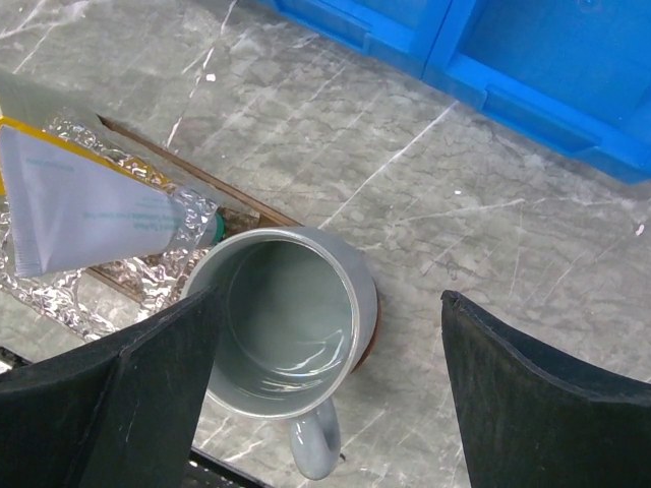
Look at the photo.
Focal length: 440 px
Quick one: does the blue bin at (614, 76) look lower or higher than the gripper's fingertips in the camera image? higher
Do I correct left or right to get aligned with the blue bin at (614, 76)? right
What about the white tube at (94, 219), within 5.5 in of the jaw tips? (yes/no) yes
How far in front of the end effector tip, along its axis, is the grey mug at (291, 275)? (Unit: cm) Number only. 8.8
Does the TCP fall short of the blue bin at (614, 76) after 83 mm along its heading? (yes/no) yes
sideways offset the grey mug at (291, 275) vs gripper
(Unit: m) left: 0.030
